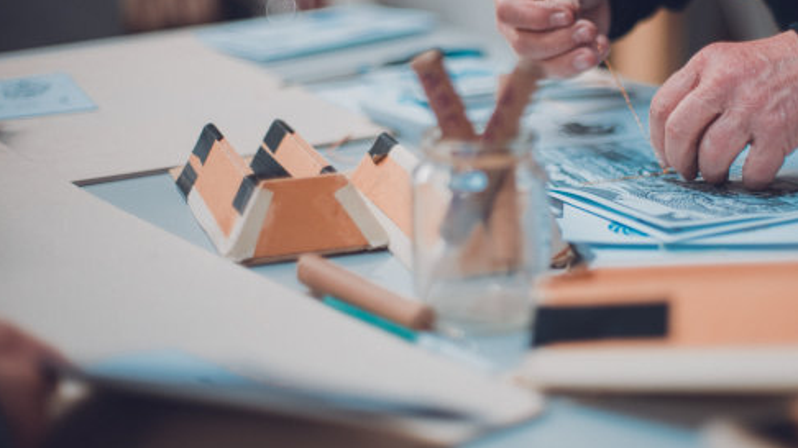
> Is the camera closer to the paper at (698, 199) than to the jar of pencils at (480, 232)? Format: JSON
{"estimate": false}
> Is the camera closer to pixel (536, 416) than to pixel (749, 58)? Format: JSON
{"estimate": true}
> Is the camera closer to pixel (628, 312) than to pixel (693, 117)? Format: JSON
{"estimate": true}
